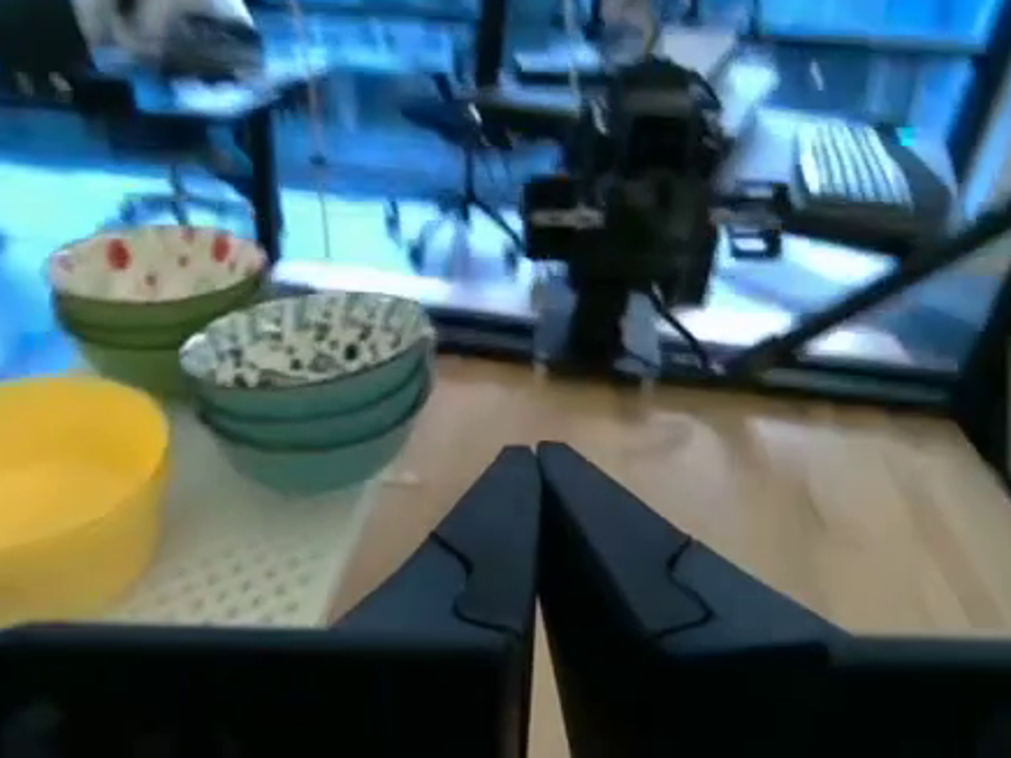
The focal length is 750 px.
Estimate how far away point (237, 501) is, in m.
0.38
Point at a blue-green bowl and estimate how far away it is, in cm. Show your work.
Position in the image: (348, 425)
Opposite edges: (227, 433), (419, 398)
Apparent size = √((419 - 227)² + (433 - 398)²) = 195 px
Actual size ≈ 8.9 cm
Distance = focal length · actual size / apparent size = 750 · 8.9 / 195 = 34.2 cm
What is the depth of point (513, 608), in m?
0.06
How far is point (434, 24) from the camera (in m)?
2.96
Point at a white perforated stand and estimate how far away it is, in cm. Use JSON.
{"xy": [256, 545], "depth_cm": 35.3}
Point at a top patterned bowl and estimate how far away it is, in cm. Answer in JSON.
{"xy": [163, 274], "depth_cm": 45.6}
